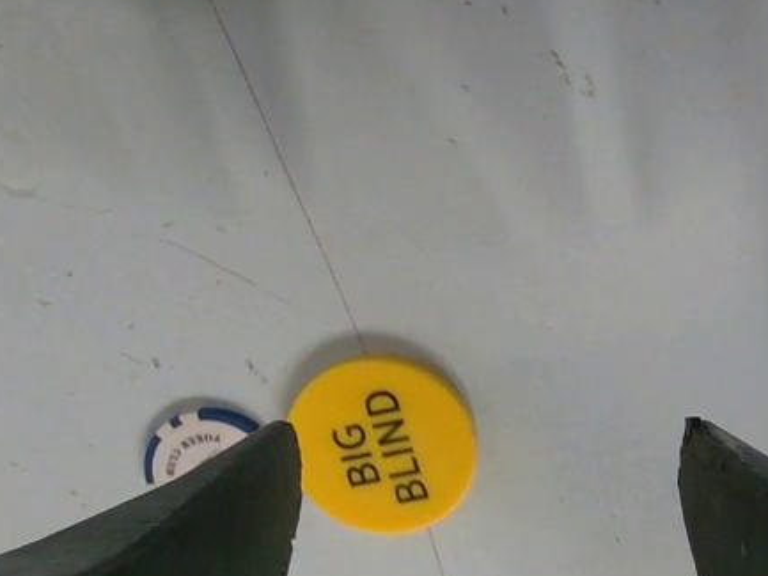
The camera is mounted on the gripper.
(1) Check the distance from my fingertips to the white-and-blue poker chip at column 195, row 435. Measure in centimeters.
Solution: about 9 centimeters
